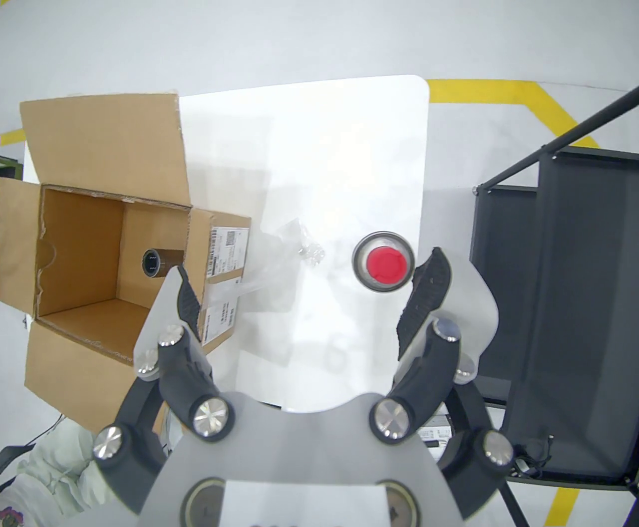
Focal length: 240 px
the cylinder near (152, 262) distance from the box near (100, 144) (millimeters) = 199
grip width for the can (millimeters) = 60
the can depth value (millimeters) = 207
